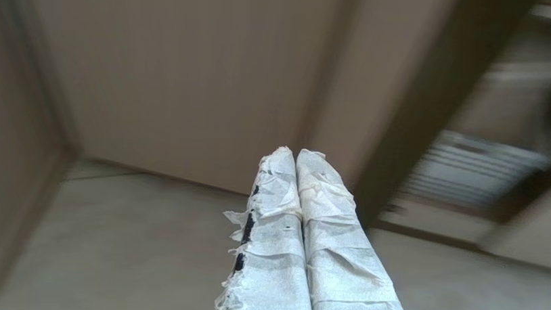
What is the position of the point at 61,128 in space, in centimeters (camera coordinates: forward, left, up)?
(87.1, 43.2, 5.3)

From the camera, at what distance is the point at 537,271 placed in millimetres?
950

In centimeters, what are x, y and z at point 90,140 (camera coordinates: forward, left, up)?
(86.0, 36.9, 2.9)

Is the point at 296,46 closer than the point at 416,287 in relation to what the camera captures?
Yes

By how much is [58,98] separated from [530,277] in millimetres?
1022

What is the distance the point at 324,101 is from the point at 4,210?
0.573 m

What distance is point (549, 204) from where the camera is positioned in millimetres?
746

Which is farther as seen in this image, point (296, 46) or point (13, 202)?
point (13, 202)

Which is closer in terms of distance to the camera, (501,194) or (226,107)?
(226,107)

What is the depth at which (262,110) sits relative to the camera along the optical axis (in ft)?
2.288

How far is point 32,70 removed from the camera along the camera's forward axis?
72.6cm

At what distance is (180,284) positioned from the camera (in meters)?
0.797

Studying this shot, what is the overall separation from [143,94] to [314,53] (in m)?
0.296

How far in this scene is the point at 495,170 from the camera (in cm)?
81.4

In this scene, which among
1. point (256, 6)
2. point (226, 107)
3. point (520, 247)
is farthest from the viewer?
point (520, 247)

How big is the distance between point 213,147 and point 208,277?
249 millimetres

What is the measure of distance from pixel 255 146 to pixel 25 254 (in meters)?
0.470

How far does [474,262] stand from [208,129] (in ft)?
2.080

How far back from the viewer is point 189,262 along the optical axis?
827 millimetres

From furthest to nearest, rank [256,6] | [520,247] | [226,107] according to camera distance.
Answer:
[520,247] > [226,107] > [256,6]

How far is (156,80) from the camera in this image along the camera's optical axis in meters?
0.683

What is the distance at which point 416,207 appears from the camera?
86.7cm

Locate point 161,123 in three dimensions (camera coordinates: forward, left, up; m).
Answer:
(0.772, 0.202, 0.055)
